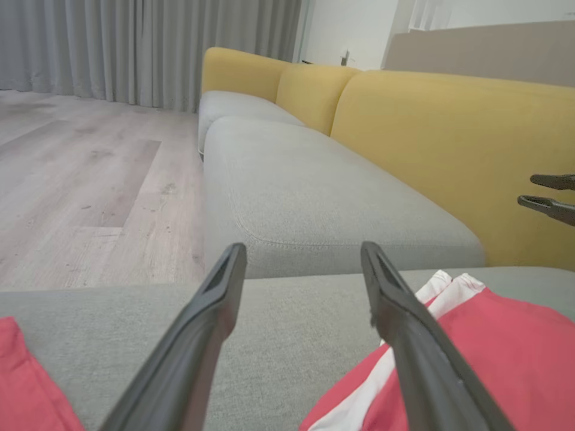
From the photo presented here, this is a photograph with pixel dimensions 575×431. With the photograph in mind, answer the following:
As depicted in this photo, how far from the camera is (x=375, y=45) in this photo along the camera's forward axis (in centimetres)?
169.5

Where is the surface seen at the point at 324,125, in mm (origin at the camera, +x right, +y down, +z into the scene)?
(195, -473, 1556)

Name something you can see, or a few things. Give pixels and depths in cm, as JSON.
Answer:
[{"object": "yellow backrest", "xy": [488, 149], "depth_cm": 66.7}]

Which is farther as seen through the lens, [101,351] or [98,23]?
[98,23]

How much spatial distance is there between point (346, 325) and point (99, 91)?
3.50 m

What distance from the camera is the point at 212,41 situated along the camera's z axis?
2.98 m

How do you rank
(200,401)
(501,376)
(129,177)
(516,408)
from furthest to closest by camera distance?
(129,177)
(501,376)
(516,408)
(200,401)

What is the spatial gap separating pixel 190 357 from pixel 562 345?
11.57 inches

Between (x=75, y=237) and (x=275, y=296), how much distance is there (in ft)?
2.93

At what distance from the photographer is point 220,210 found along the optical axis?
1.899 ft

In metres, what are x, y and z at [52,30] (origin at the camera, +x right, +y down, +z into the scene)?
(-2.063, -1.631, 2.623)

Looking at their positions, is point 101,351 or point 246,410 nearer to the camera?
point 246,410

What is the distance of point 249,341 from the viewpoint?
222mm

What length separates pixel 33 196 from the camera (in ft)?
3.58

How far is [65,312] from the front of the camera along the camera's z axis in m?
0.23

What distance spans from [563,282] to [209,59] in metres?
2.58

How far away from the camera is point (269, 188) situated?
587 mm

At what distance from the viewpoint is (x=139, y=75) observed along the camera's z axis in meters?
2.96
